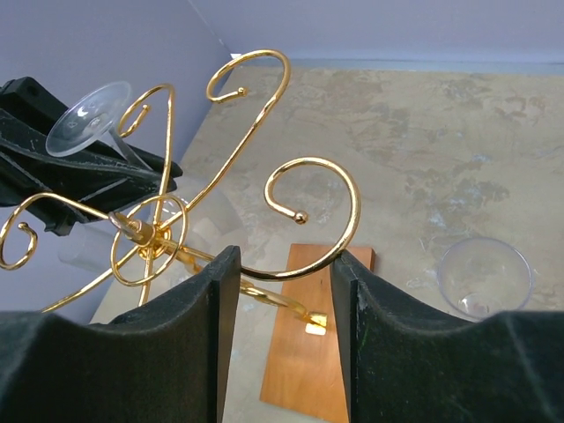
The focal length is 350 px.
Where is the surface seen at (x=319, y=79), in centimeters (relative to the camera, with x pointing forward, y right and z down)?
(65.1, 6.0, -25.7)

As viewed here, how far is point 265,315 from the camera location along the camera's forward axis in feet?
1.667

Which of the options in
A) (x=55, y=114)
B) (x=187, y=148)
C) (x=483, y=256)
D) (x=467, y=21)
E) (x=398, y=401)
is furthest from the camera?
(x=187, y=148)

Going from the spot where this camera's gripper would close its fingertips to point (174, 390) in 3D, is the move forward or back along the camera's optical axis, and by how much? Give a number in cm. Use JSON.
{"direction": "back", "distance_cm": 8.2}

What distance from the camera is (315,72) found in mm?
664

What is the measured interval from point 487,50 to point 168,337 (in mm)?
609

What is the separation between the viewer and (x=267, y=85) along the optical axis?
71.4 centimetres

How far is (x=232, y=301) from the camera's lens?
5.05 inches

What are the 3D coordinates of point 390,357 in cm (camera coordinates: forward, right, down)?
(6.4, 1.9, 2.6)

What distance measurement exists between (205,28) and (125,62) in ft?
0.692

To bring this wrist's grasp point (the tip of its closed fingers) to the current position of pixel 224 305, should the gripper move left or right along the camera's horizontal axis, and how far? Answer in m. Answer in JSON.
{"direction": "left", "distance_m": 0.019}

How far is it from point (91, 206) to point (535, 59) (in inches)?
23.06

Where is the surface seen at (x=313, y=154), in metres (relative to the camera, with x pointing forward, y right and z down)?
(0.586, 0.043, -0.104)

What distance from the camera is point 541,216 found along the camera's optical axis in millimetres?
397

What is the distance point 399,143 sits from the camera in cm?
52.0

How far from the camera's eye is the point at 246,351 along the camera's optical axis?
49.9cm

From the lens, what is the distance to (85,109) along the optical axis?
0.233m

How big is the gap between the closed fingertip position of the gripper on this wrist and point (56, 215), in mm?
213

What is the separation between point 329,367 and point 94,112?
14.32 inches

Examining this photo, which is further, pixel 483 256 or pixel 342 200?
pixel 342 200

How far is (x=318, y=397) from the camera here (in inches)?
16.18

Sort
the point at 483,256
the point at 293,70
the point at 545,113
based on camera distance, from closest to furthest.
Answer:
1. the point at 483,256
2. the point at 545,113
3. the point at 293,70

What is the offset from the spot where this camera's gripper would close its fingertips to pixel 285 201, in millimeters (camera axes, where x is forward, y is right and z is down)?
(424, -2, -40)

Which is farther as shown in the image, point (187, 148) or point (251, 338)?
point (187, 148)

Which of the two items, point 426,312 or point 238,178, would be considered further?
point 238,178

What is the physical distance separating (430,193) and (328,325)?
8.79 inches

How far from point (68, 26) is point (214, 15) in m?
0.287
